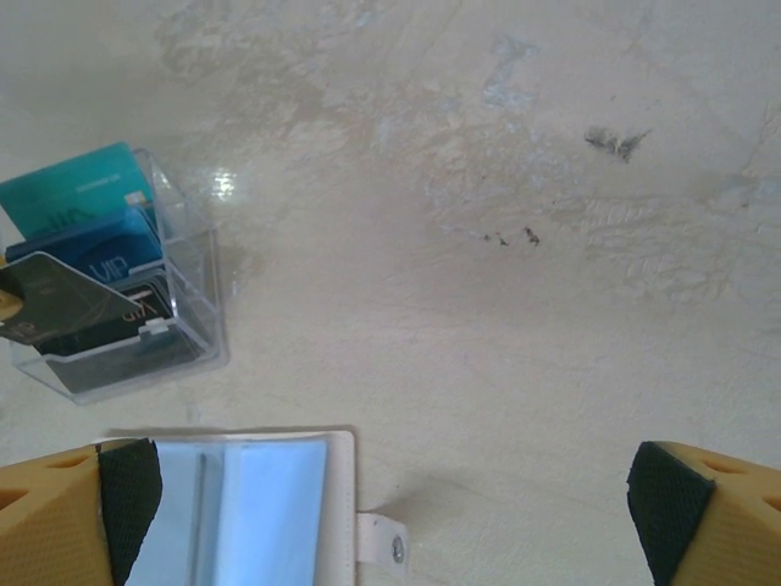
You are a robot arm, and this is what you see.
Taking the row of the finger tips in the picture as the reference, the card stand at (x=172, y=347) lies above it.
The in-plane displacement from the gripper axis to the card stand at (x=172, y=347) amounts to 125 millimeters to the left and 79 millimeters down.
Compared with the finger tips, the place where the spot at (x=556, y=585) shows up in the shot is lower.
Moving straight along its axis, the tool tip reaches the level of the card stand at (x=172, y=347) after 158 millimeters.
